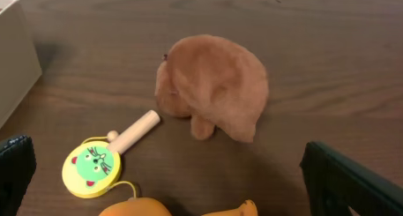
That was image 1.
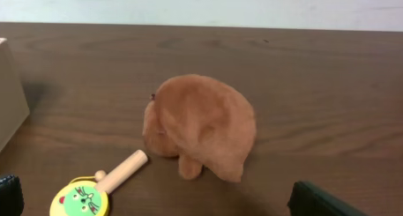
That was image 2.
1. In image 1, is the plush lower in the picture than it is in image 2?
No.
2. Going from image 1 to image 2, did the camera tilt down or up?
Up.
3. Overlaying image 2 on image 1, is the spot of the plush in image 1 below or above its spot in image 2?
Above.
